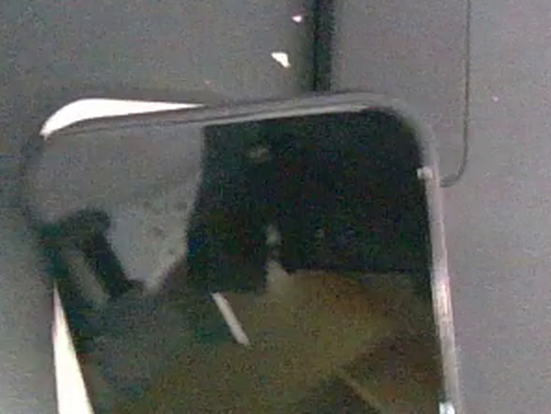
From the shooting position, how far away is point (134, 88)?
241 mm

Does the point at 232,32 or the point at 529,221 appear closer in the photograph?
the point at 232,32

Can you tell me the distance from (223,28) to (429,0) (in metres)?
0.096

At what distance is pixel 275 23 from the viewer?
273 mm

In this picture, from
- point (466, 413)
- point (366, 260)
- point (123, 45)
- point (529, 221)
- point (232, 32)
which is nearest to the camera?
point (366, 260)

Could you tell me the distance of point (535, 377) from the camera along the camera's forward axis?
1.141 feet

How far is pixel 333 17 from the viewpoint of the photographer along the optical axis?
10.80 inches

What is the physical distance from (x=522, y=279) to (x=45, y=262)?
0.744 feet

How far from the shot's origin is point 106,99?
23.5cm

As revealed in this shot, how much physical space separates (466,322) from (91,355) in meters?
0.180

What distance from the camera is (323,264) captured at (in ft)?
0.380

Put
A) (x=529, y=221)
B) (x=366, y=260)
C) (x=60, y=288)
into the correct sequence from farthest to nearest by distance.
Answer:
1. (x=529, y=221)
2. (x=60, y=288)
3. (x=366, y=260)

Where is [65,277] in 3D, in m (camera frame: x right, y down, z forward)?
(-0.056, 0.019, 0.206)

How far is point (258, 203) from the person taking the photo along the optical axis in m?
0.120

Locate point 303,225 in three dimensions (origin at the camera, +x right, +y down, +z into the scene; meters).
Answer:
(0.005, 0.003, 0.116)

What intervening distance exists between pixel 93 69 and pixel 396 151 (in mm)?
151

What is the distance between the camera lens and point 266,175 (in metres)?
0.118

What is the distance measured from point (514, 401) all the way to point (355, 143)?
271mm

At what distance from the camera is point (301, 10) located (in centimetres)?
27.9

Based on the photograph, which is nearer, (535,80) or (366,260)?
(366,260)

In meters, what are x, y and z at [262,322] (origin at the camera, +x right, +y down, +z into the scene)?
(-0.002, 0.020, 0.125)

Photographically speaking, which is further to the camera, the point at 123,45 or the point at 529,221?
the point at 529,221
